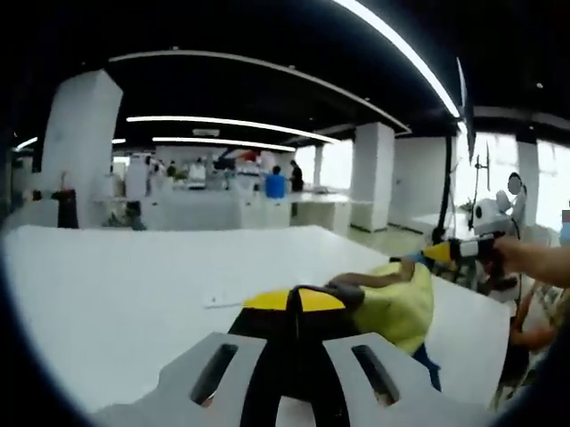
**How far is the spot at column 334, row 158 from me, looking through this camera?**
The range from the camera to the spot at column 334, row 158 is 562.8 centimeters.

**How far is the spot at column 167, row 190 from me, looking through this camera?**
The range from the camera to the spot at column 167, row 190 is 187.5 centimeters.

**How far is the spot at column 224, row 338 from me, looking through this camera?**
The range from the camera to the spot at column 224, row 338 is 6.0 centimeters.

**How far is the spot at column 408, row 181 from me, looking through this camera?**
The range from the camera to the spot at column 408, row 181 is 417.0 centimeters.

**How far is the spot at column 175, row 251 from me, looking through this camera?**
The range from the camera to the spot at column 175, row 251 is 61.1 centimeters.

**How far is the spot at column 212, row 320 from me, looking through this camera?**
The range from the camera to the spot at column 212, row 320 is 31.7 centimeters.

